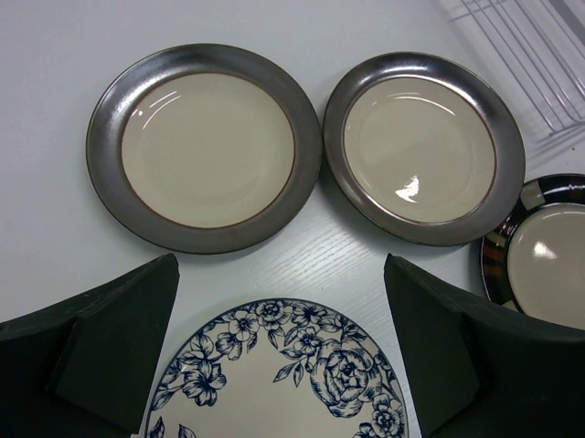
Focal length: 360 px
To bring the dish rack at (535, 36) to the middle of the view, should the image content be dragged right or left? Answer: left
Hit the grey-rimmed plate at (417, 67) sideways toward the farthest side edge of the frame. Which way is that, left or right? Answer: left
